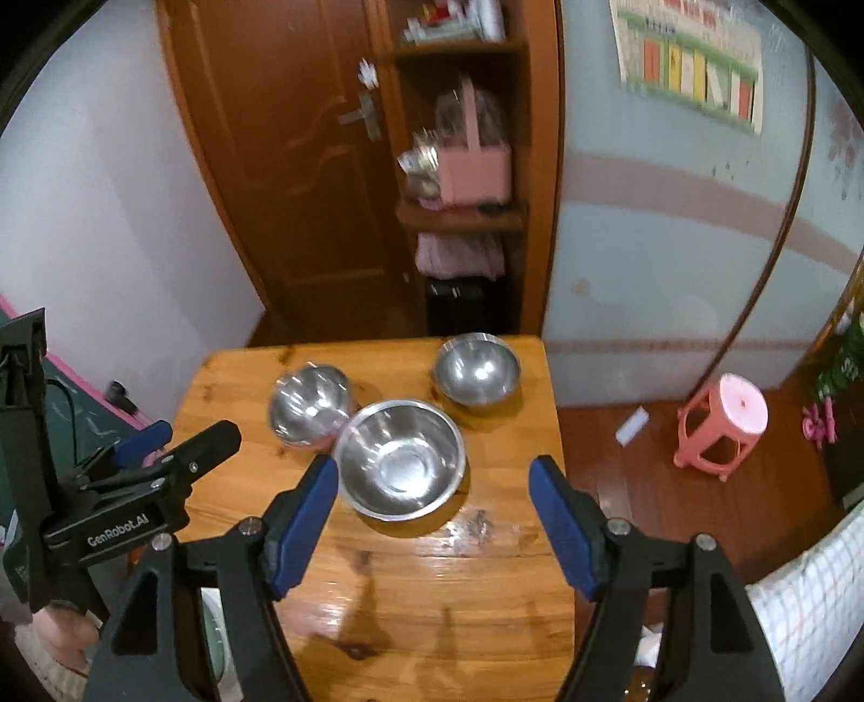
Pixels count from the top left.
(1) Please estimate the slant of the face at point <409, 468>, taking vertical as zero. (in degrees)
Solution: 80°
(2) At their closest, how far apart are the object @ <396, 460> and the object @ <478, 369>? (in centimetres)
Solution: 3 cm
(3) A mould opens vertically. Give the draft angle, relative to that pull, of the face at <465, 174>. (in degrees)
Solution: 2°
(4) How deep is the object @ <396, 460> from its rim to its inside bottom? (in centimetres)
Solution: 5 cm
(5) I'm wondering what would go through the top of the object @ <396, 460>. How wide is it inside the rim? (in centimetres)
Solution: 14 cm
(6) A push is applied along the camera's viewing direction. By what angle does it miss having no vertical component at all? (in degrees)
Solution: 48°
